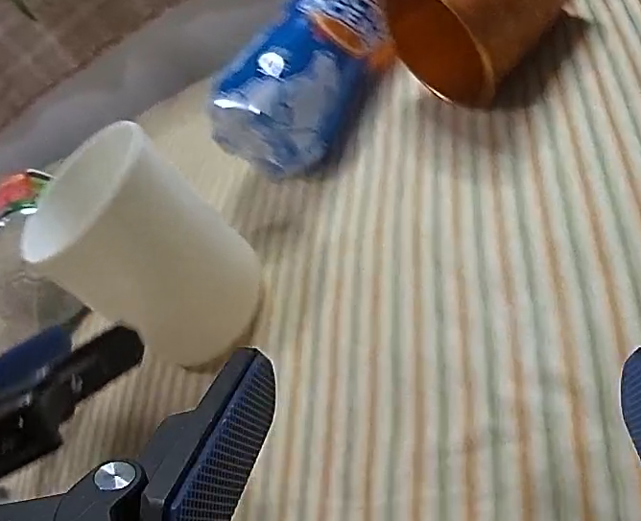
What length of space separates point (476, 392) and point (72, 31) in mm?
474

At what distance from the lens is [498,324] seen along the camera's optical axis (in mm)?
204

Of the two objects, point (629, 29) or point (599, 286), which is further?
point (629, 29)

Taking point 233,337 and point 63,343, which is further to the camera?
point 63,343

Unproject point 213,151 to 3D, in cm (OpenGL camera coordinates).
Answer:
(-7.4, 7.2, -39.1)

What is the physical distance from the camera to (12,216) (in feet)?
1.043

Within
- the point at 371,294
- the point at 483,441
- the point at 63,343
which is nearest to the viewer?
the point at 483,441

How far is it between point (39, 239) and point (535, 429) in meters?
0.212

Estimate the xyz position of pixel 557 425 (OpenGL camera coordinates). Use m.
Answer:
(0.072, -0.054, -0.171)

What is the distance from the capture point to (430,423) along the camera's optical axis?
0.197 metres

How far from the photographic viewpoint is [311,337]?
9.81 inches

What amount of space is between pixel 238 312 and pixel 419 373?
3.62 inches

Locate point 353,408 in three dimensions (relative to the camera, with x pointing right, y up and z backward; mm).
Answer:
(11, -56, -219)

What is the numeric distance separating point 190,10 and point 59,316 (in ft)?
0.898

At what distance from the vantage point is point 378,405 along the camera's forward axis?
213 millimetres

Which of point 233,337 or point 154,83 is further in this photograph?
point 154,83

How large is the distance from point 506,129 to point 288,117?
104 mm

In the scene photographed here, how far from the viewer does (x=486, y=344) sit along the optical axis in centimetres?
20.2

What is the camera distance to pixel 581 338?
182mm

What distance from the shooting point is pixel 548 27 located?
0.855 ft

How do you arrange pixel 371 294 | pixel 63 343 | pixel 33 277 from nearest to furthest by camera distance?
1. pixel 371 294
2. pixel 63 343
3. pixel 33 277

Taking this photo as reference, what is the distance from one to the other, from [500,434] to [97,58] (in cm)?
48.9

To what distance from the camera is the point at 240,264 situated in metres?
0.265
